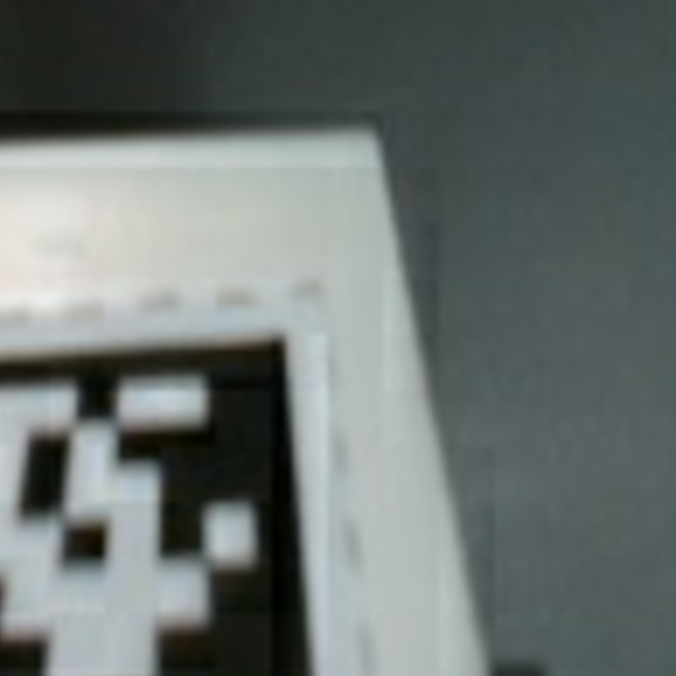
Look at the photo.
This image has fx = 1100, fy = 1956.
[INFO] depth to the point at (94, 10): 131 millimetres
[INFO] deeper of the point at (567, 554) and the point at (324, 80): The point at (567, 554)
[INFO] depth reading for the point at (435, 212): 144 millimetres
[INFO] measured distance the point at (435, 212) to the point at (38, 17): 52 millimetres
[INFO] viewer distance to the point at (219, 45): 134 millimetres
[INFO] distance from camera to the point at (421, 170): 142 millimetres
